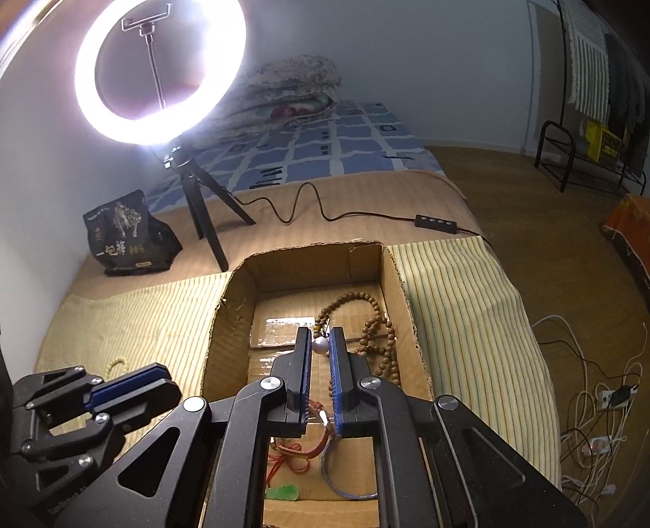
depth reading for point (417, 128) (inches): 52
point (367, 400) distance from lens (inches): 3
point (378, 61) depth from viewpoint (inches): 41
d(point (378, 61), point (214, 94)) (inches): 53
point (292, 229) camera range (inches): 16
